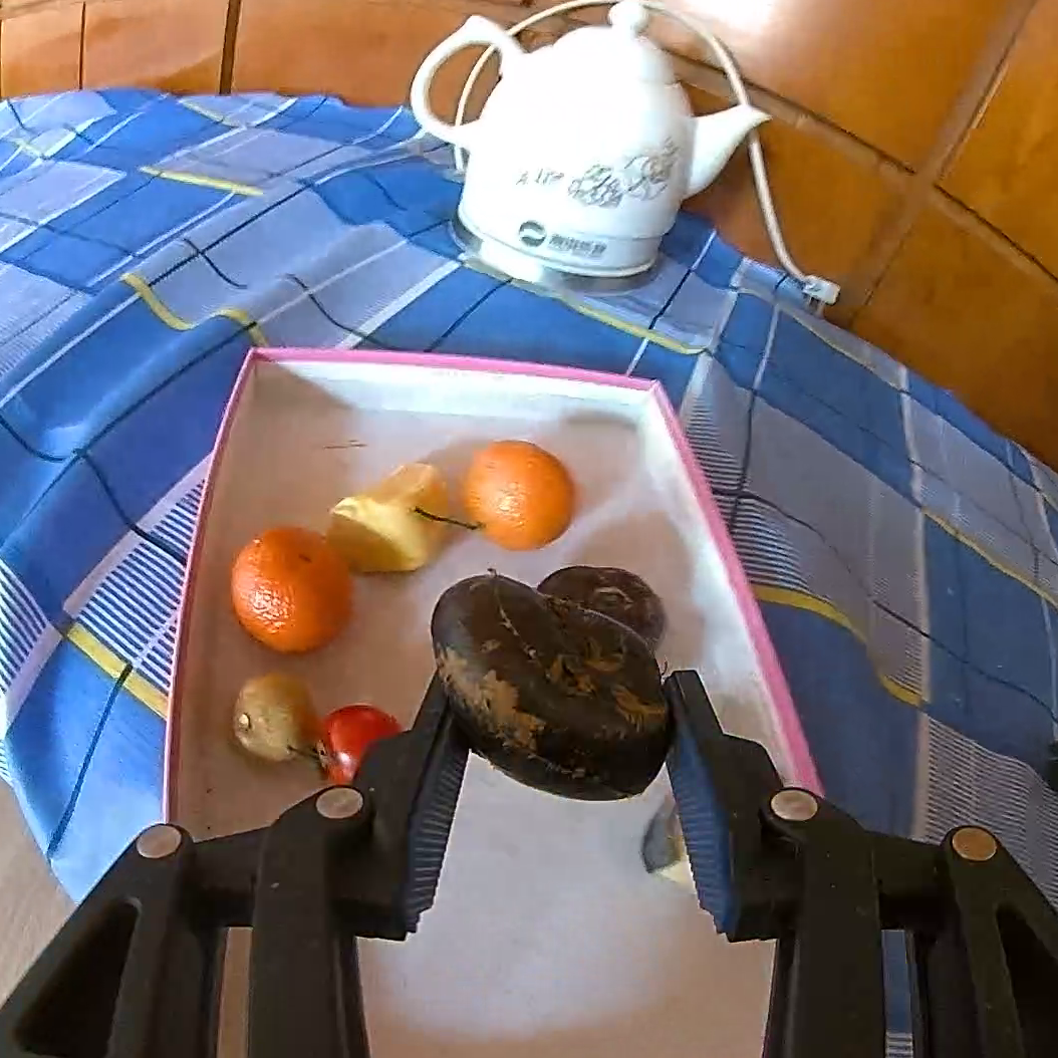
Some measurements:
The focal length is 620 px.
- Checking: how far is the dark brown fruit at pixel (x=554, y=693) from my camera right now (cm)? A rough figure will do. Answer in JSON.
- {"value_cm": 10}
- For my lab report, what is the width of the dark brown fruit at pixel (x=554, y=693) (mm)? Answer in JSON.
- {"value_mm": 43}
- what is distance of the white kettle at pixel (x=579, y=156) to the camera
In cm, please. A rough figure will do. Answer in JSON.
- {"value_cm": 32}
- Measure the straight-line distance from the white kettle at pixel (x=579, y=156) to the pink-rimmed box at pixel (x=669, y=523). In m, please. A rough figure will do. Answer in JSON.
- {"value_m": 0.23}
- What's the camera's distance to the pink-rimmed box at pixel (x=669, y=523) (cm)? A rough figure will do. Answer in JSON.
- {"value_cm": 26}
